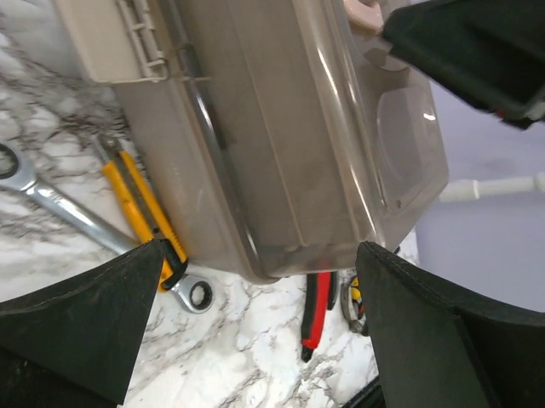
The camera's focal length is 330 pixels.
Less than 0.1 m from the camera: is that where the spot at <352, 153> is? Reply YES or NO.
NO.
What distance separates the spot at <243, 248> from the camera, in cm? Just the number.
24.6
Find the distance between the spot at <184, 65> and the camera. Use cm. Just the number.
22.0
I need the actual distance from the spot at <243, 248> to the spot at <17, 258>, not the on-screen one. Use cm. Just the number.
16.1
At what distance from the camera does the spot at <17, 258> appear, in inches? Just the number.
9.3
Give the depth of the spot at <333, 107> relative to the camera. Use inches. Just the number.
7.1
